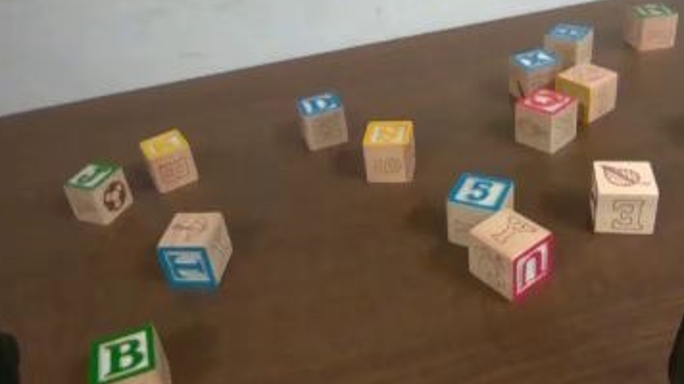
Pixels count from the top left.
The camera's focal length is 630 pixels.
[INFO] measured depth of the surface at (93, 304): 14.5 inches
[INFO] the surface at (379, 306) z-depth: 13.3 inches
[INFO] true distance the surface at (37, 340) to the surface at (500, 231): 10.2 inches
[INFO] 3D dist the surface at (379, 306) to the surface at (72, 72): 16.6 inches
